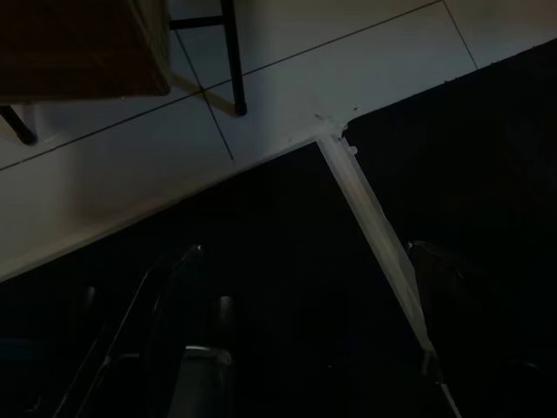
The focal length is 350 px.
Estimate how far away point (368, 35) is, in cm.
80.1
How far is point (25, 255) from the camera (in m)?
0.68
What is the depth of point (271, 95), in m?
0.76
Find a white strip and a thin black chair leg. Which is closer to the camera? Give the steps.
White strip: pixel (381, 239), depth ≈ 73.3 cm
Thin black chair leg: pixel (9, 113), depth ≈ 64.1 cm
Compare the depths: 64.1 < 73.3
Closer: thin black chair leg
